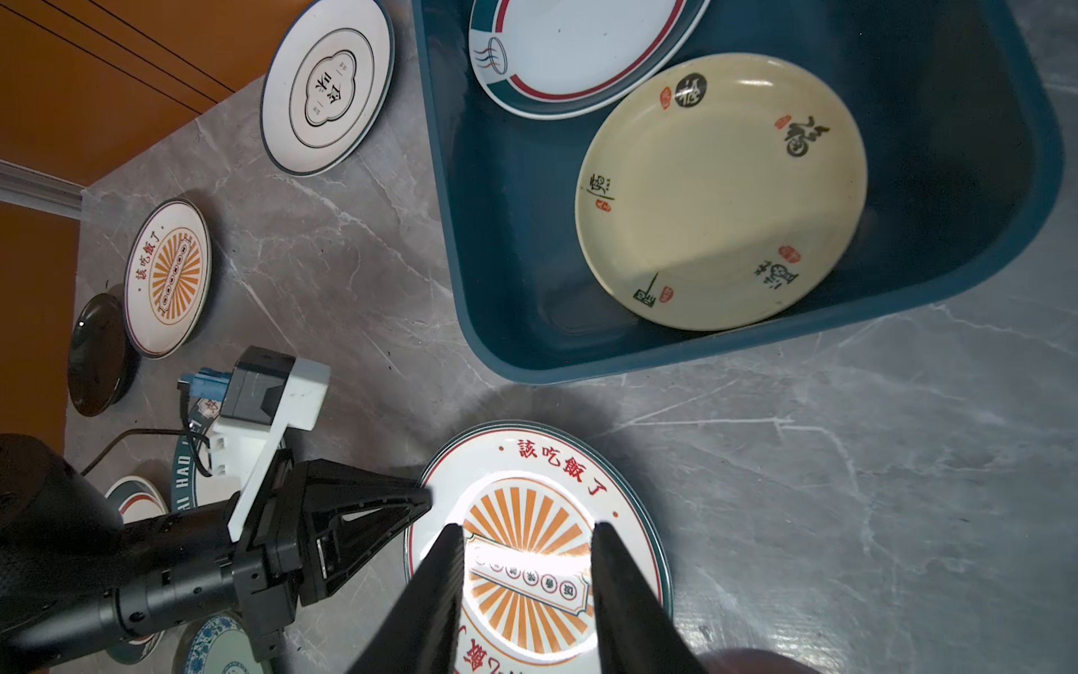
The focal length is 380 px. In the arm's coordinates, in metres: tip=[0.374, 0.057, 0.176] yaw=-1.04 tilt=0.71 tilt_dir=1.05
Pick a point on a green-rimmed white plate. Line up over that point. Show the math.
Green-rimmed white plate: pixel (578, 53)
Spot straight below the gripper: (627, 448)
Error right in the image ~ -0.026 m
Error up in the image ~ 0.256 m
Image right, in the arm's axes = (cos(yaw), sin(yaw)) = (cos(-1.04), sin(-1.04)) = (0.506, -0.862)
Image up, in the arm's axes = (-sin(yaw), cos(yaw)) = (0.862, 0.506)
Move = error right * image right + error up * image up = -0.026 * (0.506, -0.862) + 0.256 * (0.862, 0.506) = (0.208, 0.152) m
Goal = tip + move = (0.374, 0.057) + (0.208, 0.152) = (0.582, 0.209) m
Distance to move = sqrt(0.208**2 + 0.152**2) = 0.258 m
Lined up before the move (within 0.02 m)? 0.258 >= 0.02, so no
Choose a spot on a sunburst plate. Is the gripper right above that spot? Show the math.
Sunburst plate: pixel (525, 466)
Spot straight below the gripper: (627, 448)
Error right in the image ~ -0.066 m
Error up in the image ~ -0.013 m
Image right, in the arm's axes = (cos(yaw), sin(yaw)) = (cos(-1.04), sin(-1.04)) = (0.506, -0.862)
Image up, in the arm's axes = (-sin(yaw), cos(yaw)) = (0.862, 0.506)
Move = error right * image right + error up * image up = -0.066 * (0.506, -0.862) + (-0.013) * (0.862, 0.506) = (-0.045, 0.050) m
Goal = tip + move = (0.374, 0.057) + (-0.045, 0.050) = (0.329, 0.107) m
Distance to move = sqrt((-0.045)**2 + 0.050**2) = 0.067 m
Lined up (within 0.02 m)? 0.067 >= 0.02, so no
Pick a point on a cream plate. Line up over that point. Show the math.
Cream plate: pixel (718, 192)
Spot straight below the gripper: (627, 448)
Error right in the image ~ 0.059 m
Error up in the image ~ 0.148 m
Image right, in the arm's axes = (cos(yaw), sin(yaw)) = (cos(-1.04), sin(-1.04)) = (0.506, -0.862)
Image up, in the arm's axes = (-sin(yaw), cos(yaw)) = (0.862, 0.506)
Move = error right * image right + error up * image up = 0.059 * (0.506, -0.862) + 0.148 * (0.862, 0.506) = (0.157, 0.024) m
Goal = tip + move = (0.374, 0.057) + (0.157, 0.024) = (0.531, 0.081) m
Distance to move = sqrt(0.157**2 + 0.024**2) = 0.159 m
Lined up before the move (within 0.02 m)? 0.159 >= 0.02, so no
